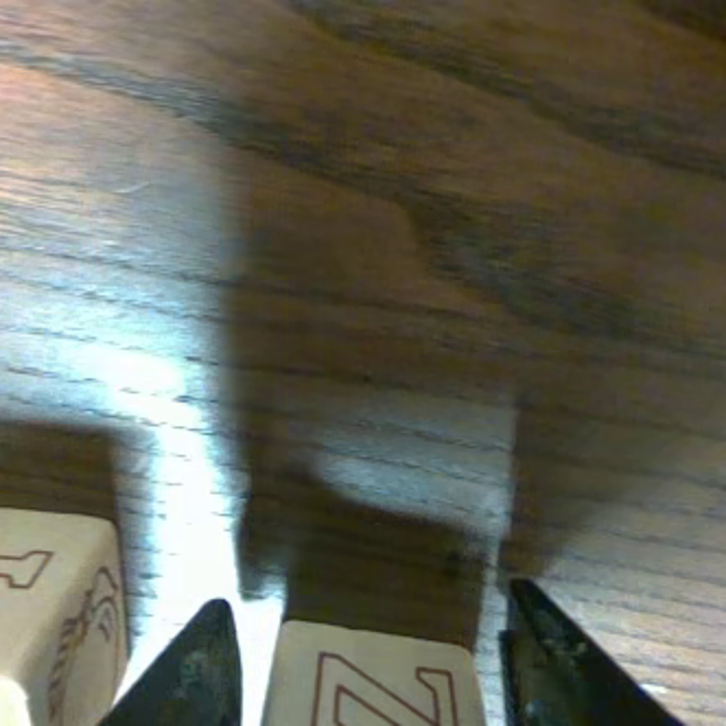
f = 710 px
**Lateral shift needed to align the end effector with the block at (x=375, y=709)? No need to be exact. Write numbers in words.**
Right by three millimetres.

**please estimate depth for the block at (x=375, y=709)
No need to be exact. Write numbers in words.**
Eighty-six millimetres.

